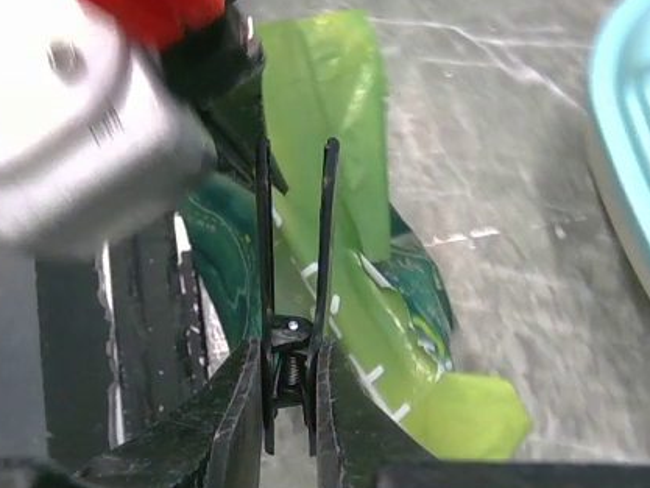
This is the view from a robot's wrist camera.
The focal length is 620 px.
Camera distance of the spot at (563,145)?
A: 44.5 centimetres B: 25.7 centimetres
A: 44.5 centimetres
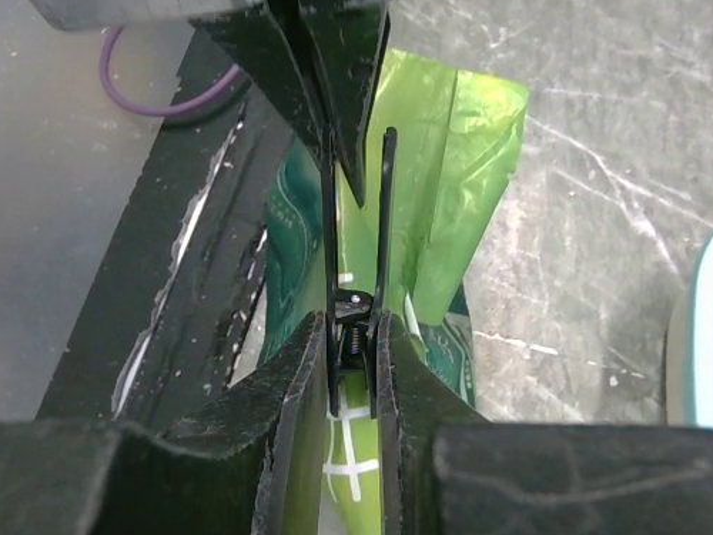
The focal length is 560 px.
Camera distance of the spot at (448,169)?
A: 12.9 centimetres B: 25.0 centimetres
B: 25.0 centimetres
